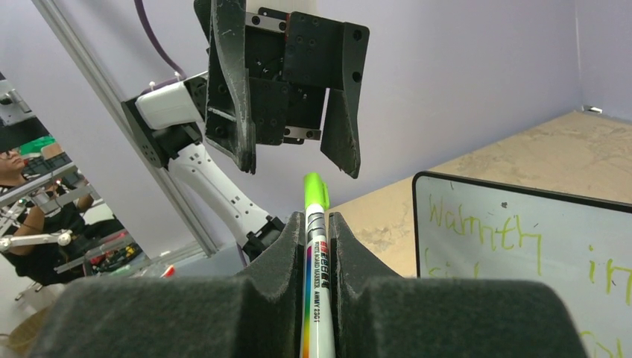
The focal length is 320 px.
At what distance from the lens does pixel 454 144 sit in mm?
827

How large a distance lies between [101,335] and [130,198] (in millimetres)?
1011

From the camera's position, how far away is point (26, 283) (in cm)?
233.3

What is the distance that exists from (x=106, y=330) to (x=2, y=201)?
1.427 meters

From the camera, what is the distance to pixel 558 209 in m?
0.254

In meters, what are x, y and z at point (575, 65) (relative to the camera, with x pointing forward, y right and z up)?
(0.764, 0.607, 0.283)

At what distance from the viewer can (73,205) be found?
1485 mm

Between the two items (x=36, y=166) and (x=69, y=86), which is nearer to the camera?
(x=69, y=86)

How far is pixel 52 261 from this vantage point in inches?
58.69

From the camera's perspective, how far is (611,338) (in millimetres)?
242

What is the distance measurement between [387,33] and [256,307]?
775mm

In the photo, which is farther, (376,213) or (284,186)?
(284,186)

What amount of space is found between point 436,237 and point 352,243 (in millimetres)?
297

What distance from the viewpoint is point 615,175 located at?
0.543 meters

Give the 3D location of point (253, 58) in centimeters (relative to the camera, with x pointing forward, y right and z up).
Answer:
(24.1, -5.1, 9.3)

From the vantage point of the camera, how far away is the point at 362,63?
23.7cm

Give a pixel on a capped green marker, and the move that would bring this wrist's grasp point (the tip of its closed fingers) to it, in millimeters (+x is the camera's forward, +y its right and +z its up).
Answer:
(315,272), offset (-42, 0, -3)

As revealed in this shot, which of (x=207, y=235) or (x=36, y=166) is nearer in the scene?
(x=207, y=235)
